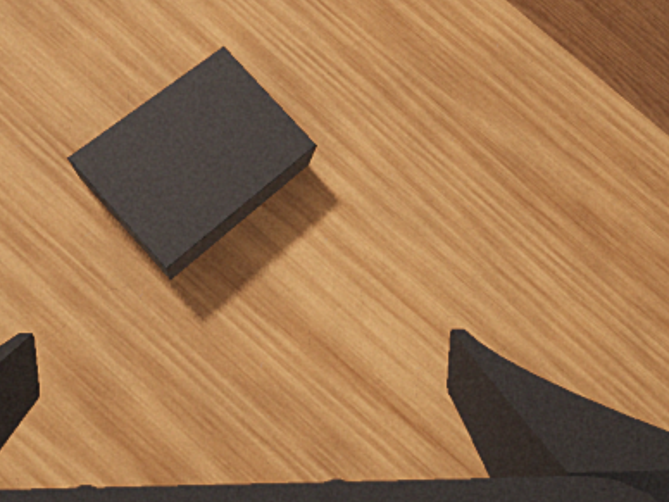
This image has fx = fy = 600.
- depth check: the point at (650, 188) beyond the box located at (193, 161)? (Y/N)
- Y
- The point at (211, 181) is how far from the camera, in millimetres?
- 264 millimetres
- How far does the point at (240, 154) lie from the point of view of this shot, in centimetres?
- 26.9 centimetres
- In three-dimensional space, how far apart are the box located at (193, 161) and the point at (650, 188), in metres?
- 0.252 metres
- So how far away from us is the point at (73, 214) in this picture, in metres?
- 0.276 metres
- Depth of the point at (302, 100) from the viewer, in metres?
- 0.311 metres
